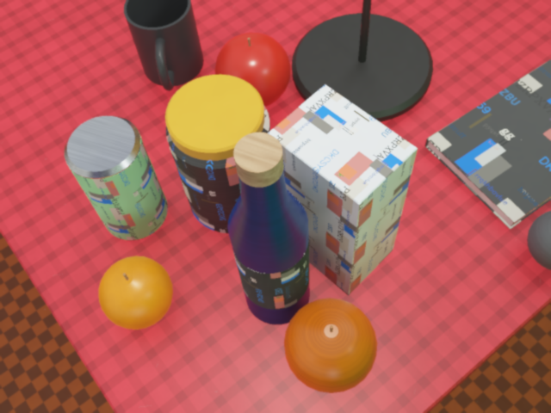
| greater camera distance (the book at (504,148), the spot at pixel (15,77)) | the spot at pixel (15,77) |
| the box at (345,183) observed depth | 44.0 centimetres |
| shallower of the jar at (212,141) and the mug at (165,40) | the jar |
